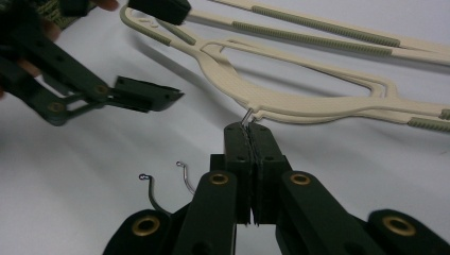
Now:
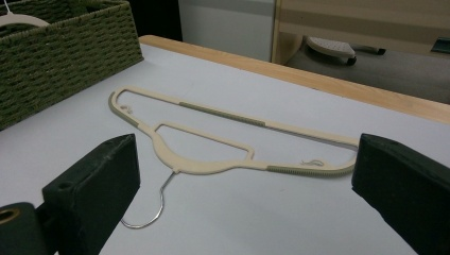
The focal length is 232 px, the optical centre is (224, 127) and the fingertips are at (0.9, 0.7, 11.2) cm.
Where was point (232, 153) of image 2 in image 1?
[347, 90]
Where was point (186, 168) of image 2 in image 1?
[272, 104]
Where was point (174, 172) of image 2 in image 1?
[251, 109]
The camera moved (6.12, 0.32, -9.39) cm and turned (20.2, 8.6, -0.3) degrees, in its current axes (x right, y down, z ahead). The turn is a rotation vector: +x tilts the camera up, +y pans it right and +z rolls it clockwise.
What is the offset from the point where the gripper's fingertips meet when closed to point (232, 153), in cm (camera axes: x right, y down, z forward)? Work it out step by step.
Same point in image 1: (347, 90)
Lens distortion: small
Without the rotation = (347, 90) rotated by (-20.2, -8.6, 0.3) degrees = (306, 173)
Shift in x = 306 - 232 = 74 px
Pixels from centre = 306 - 224 = 82 px
Depth = (focal length * move right - pixels from centre * move ahead) / shift = (232 * 6.12 - 82 * (-9.39)) / 74 = (1419.84 - (-769.98)) / 74 = 2189.82 / 74 = 29.6 cm
Right of the camera = (x - centre x) * depth / focal length = (232 - 224) * 29.6 / 232 = 1.0 cm
Down from the camera = (y - centre y) * depth / focal length = (153 - 127) * 29.6 / 232 = 3.3 cm
Offset = (right, down, depth) - fingertips = (1.0, 3.3, 29.6) - (0.9, 0.7, 11.2) = (0.1, 2.6, 18.4) cm
Is that point where the fingertips would close? no
